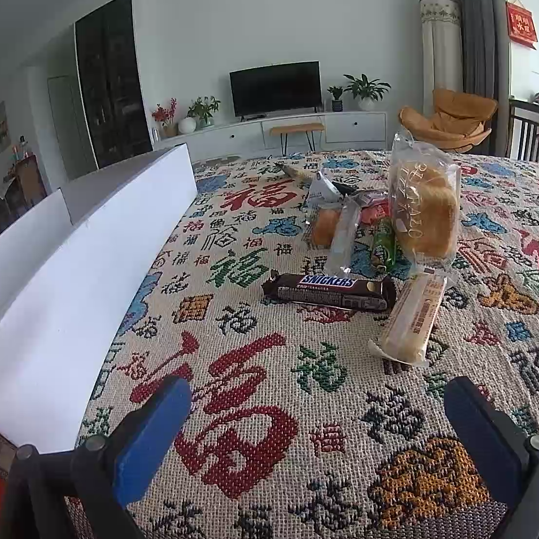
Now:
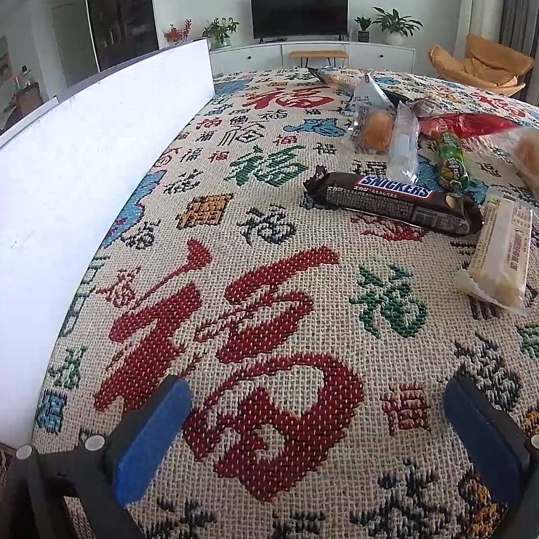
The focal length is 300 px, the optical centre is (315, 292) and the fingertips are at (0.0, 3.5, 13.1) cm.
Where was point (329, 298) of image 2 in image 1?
[277, 370]
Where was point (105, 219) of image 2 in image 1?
[118, 311]
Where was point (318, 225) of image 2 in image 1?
[272, 317]
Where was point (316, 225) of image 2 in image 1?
[271, 318]
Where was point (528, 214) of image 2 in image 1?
[441, 282]
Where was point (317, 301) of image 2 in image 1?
[269, 372]
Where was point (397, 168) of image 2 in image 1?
[332, 264]
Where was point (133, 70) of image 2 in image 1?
[129, 188]
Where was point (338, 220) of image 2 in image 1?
[287, 312]
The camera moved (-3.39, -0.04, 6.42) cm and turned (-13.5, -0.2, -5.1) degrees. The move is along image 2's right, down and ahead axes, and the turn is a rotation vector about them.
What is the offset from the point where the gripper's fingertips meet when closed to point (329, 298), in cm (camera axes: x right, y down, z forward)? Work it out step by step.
In image 1: (277, 370)
Lens distortion: small
Corrected for the turn = (277, 370) rotated by (13.5, 0.2, 5.1) degrees = (276, 294)
Disparity in x = 276 − 329 = -53 px
Pixels from centre = 276 − 315 = -39 px
Depth = (focal length × move right − pixels from centre × move ahead) / disparity = (300 × (-3.39) − (-39) × 6.42) / (-53) = (-1017 − (-250.38)) / (-53) = -766.62 / (-53) = 14.5 cm
Right of the camera = (x − centre x) × depth / focal length = (329 − 315) × 14.5 / 300 = 0.7 cm
Down from the camera = (y − centre y) × depth / focal length = (298 − 292) × 14.5 / 300 = 0.3 cm
Offset = (right, down, depth) − fingertips = (0.7, 0.3, 14.5) − (0.0, 3.5, 13.1) = (0.7, -3.2, 1.4) cm
Between the fingers? no
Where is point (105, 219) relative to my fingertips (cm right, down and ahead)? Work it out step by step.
In image 1: (118, 311)
Lens distortion: too large to triangulate
Estimated depth ≈ 17.0 cm
Right of the camera ≈ -14.9 cm
Down from the camera ≈ -5.1 cm
Offset = (right, down, depth) − fingertips = (-14.9, -5.1, 17.0) − (0.0, 3.5, 13.1) = (-14.9, -8.6, 3.9) cm
Between the fingers? no
